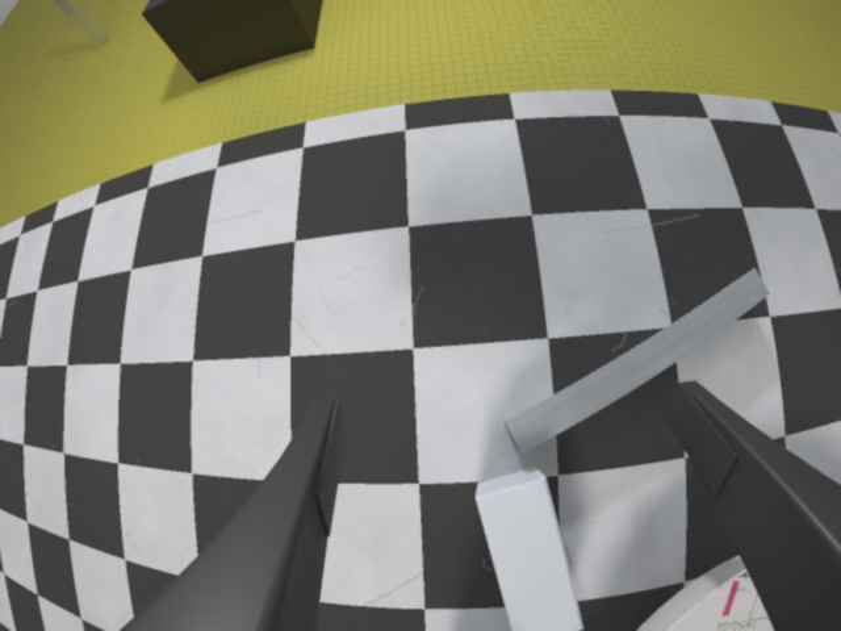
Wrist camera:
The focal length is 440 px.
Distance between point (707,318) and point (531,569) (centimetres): 10.1
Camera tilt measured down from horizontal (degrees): 73
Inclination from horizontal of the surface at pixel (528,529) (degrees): 0
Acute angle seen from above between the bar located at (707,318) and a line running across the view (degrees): 26
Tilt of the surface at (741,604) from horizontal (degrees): 0
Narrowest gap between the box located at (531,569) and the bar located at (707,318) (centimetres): 0.7
